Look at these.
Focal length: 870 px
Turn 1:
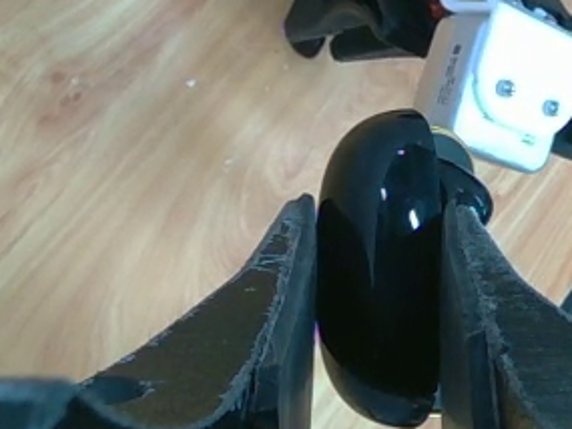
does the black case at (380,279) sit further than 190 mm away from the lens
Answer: no
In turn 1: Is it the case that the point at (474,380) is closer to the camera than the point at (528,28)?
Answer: yes
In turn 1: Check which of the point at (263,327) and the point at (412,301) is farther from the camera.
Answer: point at (412,301)
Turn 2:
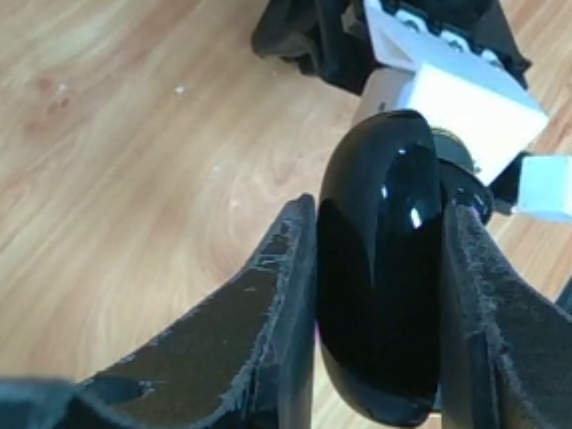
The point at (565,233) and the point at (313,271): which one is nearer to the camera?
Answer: point at (313,271)
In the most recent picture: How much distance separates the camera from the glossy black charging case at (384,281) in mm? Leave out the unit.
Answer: 134
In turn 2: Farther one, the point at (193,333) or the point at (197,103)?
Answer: point at (197,103)
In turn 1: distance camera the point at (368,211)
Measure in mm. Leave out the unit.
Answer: 136
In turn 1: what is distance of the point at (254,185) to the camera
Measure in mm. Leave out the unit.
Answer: 417
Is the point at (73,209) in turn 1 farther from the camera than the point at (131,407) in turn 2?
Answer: yes
